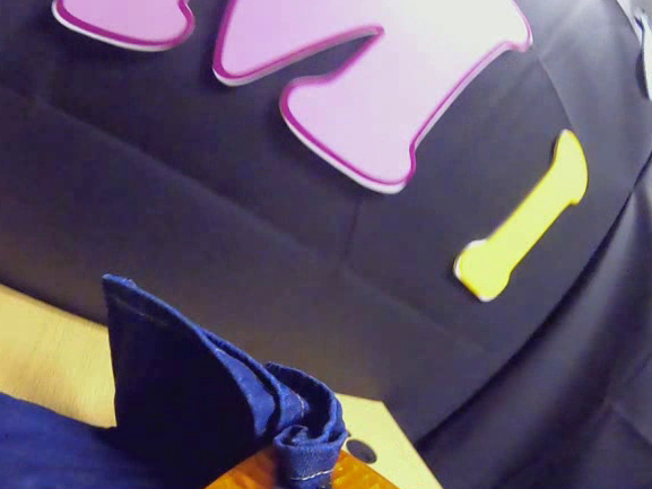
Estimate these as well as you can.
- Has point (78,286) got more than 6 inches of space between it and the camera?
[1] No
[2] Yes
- 2
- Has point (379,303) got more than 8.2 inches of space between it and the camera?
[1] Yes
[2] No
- 1
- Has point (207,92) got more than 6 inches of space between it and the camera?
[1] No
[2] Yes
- 2
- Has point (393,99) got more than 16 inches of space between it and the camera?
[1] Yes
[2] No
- 2
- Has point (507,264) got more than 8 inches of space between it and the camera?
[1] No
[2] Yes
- 2
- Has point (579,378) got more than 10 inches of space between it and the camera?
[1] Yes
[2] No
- 1
